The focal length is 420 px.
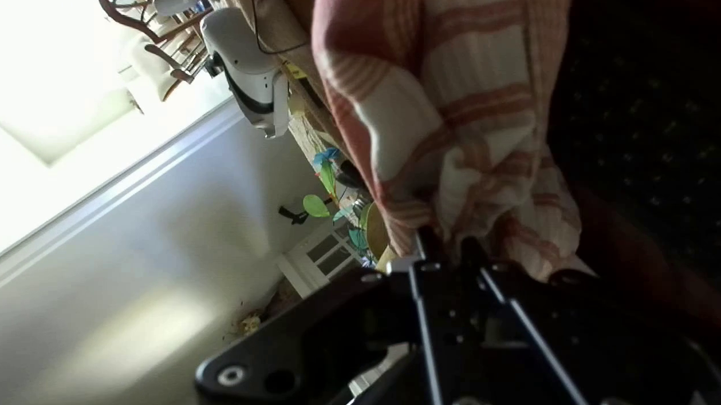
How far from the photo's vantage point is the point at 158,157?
71.26 inches

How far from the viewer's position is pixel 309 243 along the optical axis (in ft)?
8.298

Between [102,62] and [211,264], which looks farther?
[102,62]

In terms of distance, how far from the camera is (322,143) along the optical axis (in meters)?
0.813

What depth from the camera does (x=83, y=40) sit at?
441.8 centimetres

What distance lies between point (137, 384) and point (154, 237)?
3.471 feet

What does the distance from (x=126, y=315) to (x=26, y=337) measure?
1.304ft

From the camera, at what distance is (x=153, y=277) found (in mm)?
2102

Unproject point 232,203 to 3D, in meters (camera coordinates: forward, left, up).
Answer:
(2.114, 0.641, -0.004)

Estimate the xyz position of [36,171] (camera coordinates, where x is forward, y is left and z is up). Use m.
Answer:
(4.719, 3.620, 0.349)

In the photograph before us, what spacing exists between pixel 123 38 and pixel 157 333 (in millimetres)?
3405

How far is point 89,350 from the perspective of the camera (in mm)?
2118

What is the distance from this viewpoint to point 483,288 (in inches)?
4.94

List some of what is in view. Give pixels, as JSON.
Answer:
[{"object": "towel", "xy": [452, 106]}]

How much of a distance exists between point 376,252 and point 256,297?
2060 millimetres

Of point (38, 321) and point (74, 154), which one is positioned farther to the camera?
point (74, 154)

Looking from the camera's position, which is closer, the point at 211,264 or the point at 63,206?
the point at 63,206

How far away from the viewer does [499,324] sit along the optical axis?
110 millimetres
